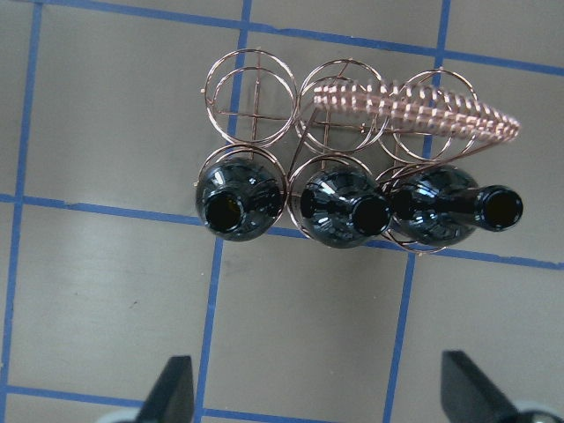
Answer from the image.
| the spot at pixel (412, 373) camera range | 51.2 centimeters |
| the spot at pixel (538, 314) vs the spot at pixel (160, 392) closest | The spot at pixel (160, 392) |
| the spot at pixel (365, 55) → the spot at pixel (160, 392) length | 45.6 centimeters |
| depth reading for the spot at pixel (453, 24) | 48.5 centimeters |
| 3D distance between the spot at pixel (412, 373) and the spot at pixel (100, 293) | 39.9 centimeters |
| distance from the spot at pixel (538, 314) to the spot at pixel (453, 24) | 37.5 centimeters |
